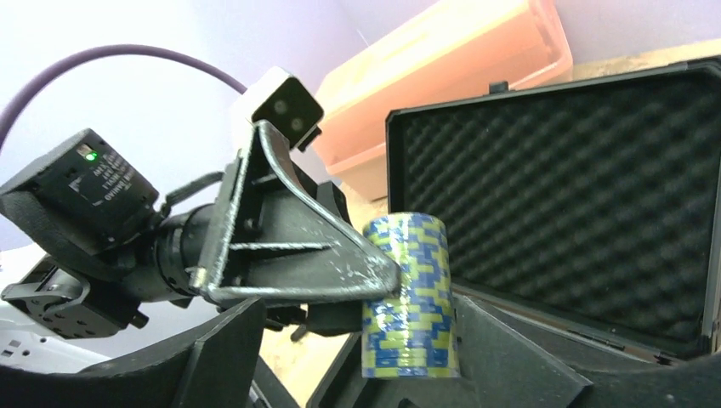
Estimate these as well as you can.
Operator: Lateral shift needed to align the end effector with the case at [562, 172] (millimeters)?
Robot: Roughly 179 millimeters to the right.
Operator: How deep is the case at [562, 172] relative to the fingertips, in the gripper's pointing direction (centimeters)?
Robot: About 17.9 centimeters, forward only.
